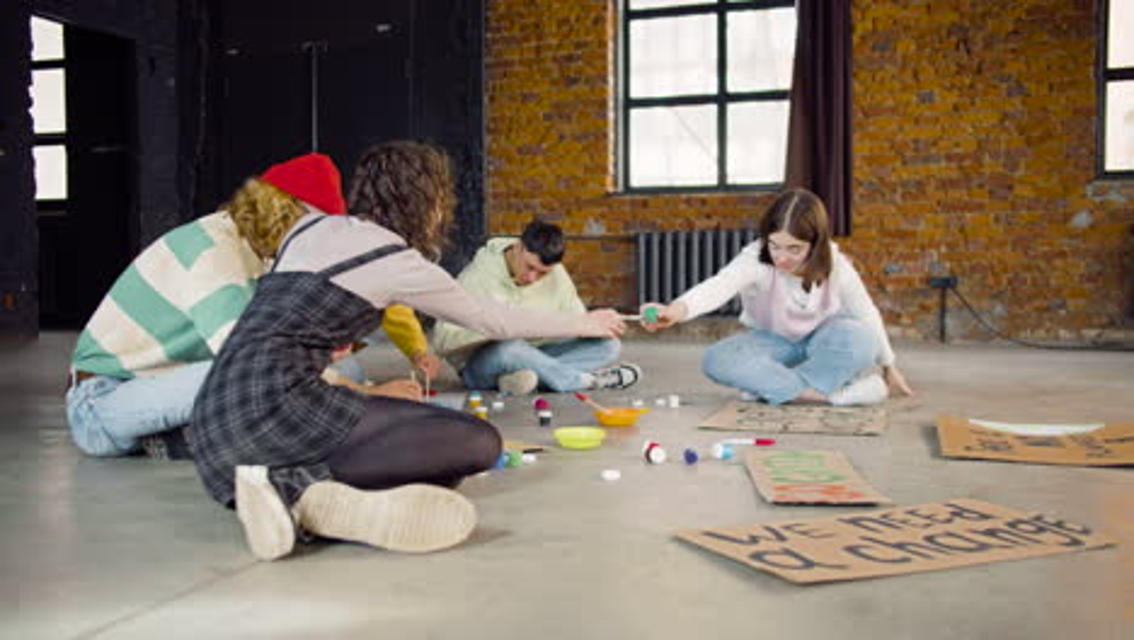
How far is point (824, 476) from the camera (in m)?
2.23
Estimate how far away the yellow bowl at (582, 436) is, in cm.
272.5
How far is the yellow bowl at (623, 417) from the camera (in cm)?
312.7
